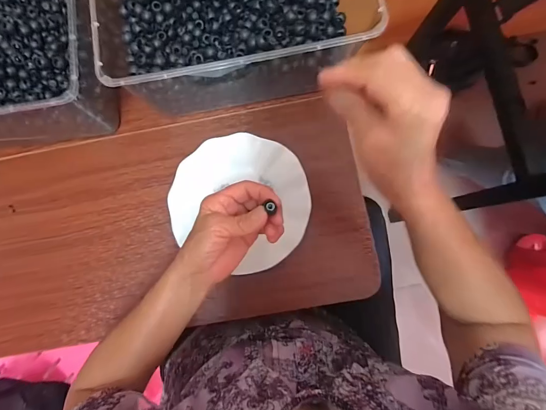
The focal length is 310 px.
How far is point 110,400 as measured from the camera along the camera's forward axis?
11.20 inches

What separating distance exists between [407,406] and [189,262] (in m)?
0.236

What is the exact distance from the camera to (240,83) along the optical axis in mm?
458

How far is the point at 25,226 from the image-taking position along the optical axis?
422mm

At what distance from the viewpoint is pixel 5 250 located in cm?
41.5

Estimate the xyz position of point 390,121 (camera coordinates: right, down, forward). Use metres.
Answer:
(0.080, -0.058, 0.222)

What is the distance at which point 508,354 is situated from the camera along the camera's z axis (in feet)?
0.940

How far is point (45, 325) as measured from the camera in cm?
41.1

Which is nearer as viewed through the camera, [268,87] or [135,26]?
[135,26]

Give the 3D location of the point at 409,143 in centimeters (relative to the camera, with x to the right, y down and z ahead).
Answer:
(9.3, -4.3, 22.5)

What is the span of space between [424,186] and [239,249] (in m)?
0.190

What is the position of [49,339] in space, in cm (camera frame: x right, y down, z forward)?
(-31.5, 18.9, 40.7)

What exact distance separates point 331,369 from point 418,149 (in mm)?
227

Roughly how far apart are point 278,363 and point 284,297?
10.6cm

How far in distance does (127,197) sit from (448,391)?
432 mm

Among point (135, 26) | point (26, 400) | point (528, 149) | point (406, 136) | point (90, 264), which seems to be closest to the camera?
point (406, 136)

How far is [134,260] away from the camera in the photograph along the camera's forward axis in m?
0.427

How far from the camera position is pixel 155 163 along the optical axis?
44.3 cm

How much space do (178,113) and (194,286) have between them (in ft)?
0.820

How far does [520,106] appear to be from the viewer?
1.604 ft

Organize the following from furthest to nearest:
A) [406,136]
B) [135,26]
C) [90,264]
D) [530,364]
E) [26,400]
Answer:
[26,400] > [90,264] > [135,26] > [530,364] > [406,136]

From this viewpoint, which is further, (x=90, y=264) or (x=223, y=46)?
(x=90, y=264)

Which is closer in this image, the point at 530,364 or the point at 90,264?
the point at 530,364
